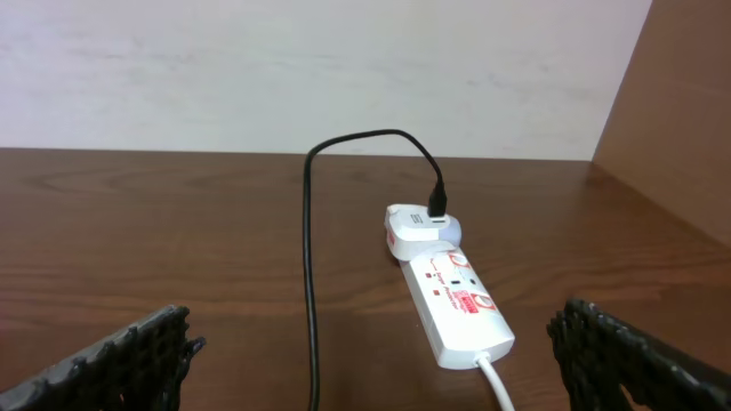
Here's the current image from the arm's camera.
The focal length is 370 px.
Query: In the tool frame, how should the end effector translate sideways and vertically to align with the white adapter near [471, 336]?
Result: The gripper should go 0.082 meters to the right and 0.136 meters down.
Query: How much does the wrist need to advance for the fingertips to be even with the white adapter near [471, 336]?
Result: Roughly 0.142 meters.
